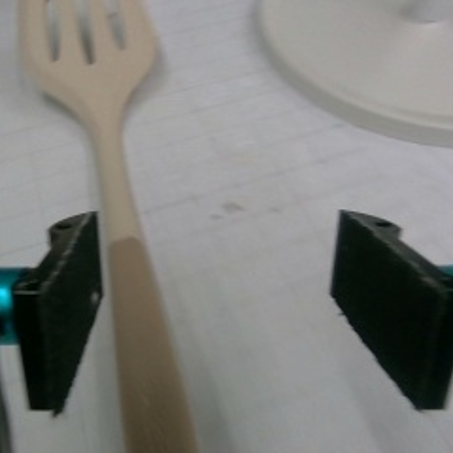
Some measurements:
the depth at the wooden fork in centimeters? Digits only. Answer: 23.2
